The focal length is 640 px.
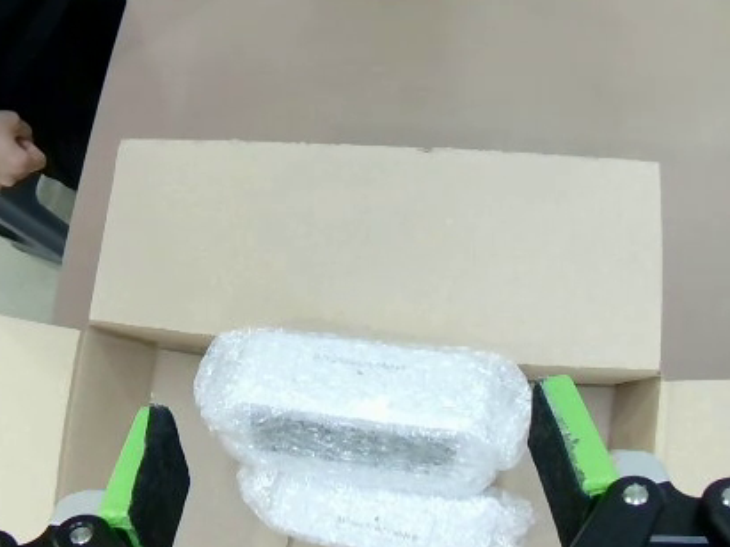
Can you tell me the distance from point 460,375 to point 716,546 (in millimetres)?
233

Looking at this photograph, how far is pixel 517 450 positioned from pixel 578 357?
0.061 m

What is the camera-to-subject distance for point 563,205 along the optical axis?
0.354 meters

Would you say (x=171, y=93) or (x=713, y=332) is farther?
(x=171, y=93)

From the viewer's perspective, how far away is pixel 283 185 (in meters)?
0.375

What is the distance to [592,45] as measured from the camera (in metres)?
0.488

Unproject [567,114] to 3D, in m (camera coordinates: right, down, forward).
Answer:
(0.161, -0.123, 0.480)

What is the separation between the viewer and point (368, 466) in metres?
0.344

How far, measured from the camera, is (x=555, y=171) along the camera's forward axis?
1.172 ft

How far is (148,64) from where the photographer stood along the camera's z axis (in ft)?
1.748

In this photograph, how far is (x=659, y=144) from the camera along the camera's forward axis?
1.532 feet

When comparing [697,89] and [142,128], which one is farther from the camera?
[142,128]

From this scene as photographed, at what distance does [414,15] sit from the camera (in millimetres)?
511

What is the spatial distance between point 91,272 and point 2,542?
45.2cm

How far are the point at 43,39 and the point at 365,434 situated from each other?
21.46 inches

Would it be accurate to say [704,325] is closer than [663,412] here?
No

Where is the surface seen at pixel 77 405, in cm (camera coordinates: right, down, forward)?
(-18.1, 8.7, 37.6)

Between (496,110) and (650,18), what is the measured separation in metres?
0.171

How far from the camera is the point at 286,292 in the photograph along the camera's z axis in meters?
0.365

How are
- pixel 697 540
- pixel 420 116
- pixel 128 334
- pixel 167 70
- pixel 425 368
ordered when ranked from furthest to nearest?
1. pixel 167 70
2. pixel 420 116
3. pixel 128 334
4. pixel 425 368
5. pixel 697 540

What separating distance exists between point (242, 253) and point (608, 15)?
36.9 cm

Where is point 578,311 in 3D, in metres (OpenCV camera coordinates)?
(0.118, 0.022, 0.343)

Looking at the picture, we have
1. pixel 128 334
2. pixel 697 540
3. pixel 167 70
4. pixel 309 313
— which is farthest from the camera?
pixel 167 70
